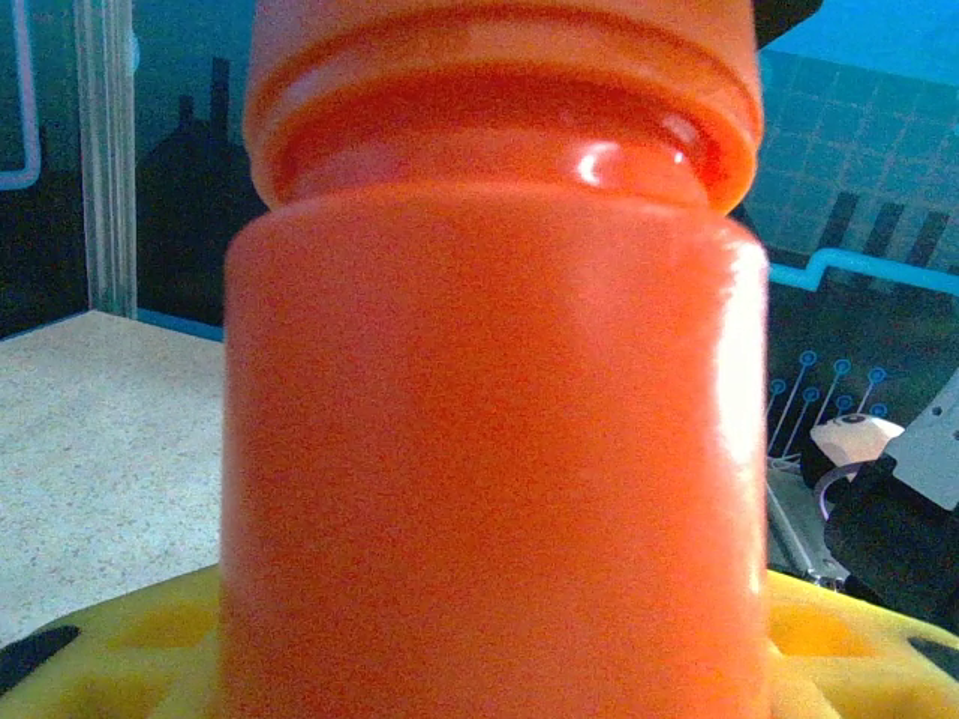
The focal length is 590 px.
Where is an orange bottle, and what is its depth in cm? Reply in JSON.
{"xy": [495, 495], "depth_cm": 4.4}
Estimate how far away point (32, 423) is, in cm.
46.5
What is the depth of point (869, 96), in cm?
54.1
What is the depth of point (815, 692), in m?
0.05
